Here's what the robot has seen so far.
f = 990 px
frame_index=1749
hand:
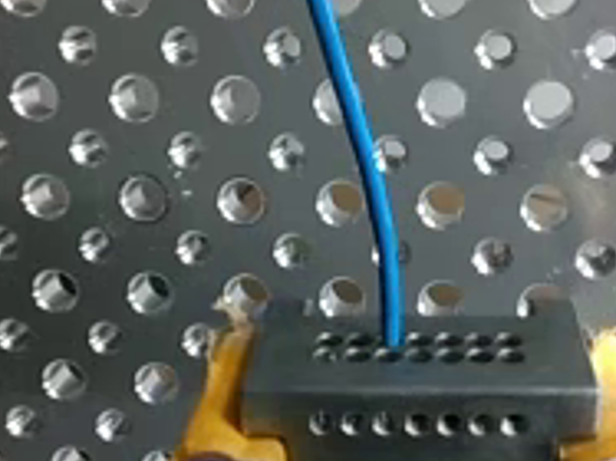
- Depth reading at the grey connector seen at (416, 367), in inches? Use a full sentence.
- The distance between the lens and the grey connector seen at (416, 367) is 5.0 in.
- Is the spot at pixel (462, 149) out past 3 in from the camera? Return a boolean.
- True
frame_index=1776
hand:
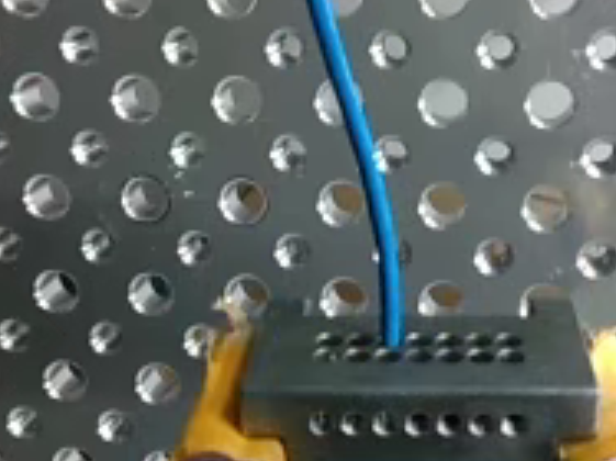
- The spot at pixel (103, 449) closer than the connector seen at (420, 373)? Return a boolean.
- False
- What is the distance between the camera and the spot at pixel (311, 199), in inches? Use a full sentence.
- The spot at pixel (311, 199) appears at a camera distance of 7.7 in.
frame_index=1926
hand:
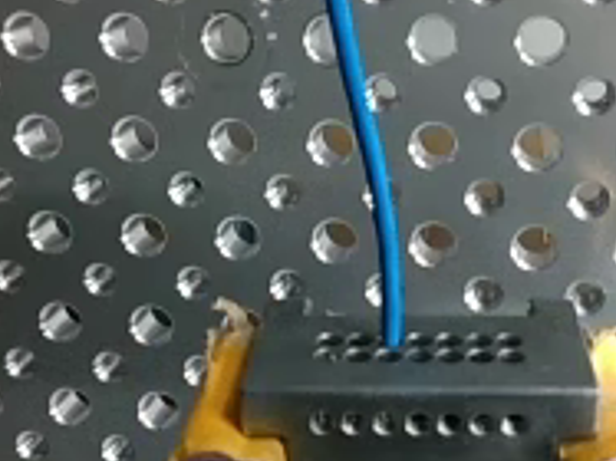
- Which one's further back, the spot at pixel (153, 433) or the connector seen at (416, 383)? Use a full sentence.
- Between the spot at pixel (153, 433) and the connector seen at (416, 383), the object deeper in the scene is the spot at pixel (153, 433).
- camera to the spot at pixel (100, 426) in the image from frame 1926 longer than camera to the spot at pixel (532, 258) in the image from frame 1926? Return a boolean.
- True
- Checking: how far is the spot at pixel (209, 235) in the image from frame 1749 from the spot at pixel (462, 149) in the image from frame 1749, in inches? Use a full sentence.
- Going straight from the spot at pixel (209, 235) in the image from frame 1749 to the spot at pixel (462, 149) in the image from frame 1749 covers 2.1 in.
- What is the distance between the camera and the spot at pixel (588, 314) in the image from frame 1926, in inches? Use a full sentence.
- The camera is separated from the spot at pixel (588, 314) in the image from frame 1926 by 7.6 in.
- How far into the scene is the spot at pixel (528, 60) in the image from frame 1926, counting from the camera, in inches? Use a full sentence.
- The distance from the camera to the spot at pixel (528, 60) in the image from frame 1926 is 7.1 in.
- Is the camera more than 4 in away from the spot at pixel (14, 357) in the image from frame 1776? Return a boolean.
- True
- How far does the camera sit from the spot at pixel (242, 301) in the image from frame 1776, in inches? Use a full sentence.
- The estimated depth of the spot at pixel (242, 301) in the image from frame 1776 from the camera is 8.1 in.
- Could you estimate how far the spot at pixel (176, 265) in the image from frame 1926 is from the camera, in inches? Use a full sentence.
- Relative to the camera, the spot at pixel (176, 265) in the image from frame 1926 sits at a depth of 8.2 in.
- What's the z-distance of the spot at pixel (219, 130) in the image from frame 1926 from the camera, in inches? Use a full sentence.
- The distance from the camera to the spot at pixel (219, 130) in the image from frame 1926 is 7.9 in.
